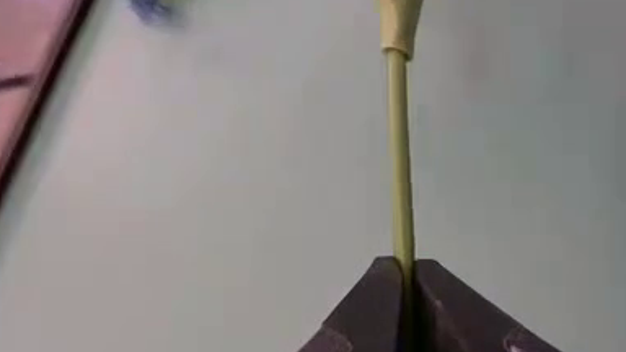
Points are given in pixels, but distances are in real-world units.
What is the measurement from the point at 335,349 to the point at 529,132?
0.868ft

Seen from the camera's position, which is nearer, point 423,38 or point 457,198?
point 457,198

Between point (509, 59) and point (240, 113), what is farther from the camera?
point (240, 113)

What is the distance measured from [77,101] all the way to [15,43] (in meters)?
2.399

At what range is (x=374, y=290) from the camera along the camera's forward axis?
0.087m

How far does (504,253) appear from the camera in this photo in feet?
0.900

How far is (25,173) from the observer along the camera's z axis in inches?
20.23

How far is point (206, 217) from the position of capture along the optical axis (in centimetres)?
38.6

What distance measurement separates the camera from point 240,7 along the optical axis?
0.474 meters

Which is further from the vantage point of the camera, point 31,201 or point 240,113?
point 31,201

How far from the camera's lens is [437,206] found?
0.304 metres

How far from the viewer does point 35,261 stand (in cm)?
45.3

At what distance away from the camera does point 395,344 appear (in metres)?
0.069

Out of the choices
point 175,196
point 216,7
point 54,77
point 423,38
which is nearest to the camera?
point 423,38

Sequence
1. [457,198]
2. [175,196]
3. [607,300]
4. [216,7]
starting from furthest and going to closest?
[216,7], [175,196], [457,198], [607,300]

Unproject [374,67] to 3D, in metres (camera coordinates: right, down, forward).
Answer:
(0.044, -0.076, 0.372)

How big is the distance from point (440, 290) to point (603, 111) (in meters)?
0.246

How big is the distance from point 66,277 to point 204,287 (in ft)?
0.454

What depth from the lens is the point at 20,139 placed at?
526 millimetres

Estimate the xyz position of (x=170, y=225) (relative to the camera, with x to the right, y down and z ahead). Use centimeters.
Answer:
(-10.4, 3.7, 39.9)

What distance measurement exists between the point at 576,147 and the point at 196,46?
0.332m

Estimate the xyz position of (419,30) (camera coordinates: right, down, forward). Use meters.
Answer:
(0.075, -0.102, 0.367)

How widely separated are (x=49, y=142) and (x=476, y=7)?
403 mm
